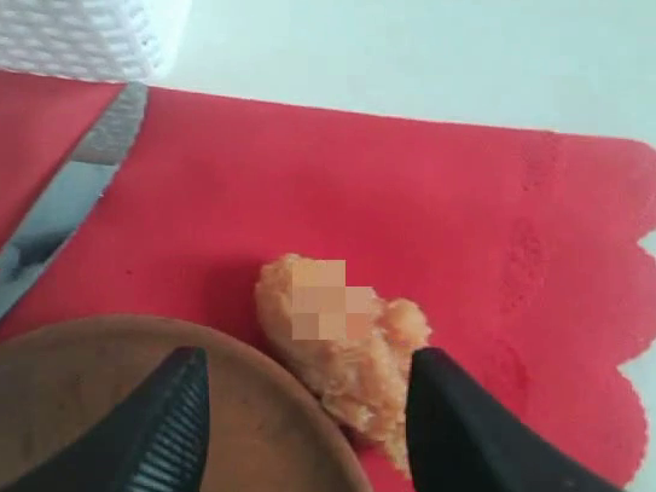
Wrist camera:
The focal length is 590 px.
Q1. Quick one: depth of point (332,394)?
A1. Roughly 16.0 cm from the viewpoint.

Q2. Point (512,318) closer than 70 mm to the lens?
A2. no

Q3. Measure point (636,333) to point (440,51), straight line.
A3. approx 11.1 cm

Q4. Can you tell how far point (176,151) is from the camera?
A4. Close to 19.5 cm.

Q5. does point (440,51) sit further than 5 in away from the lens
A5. yes

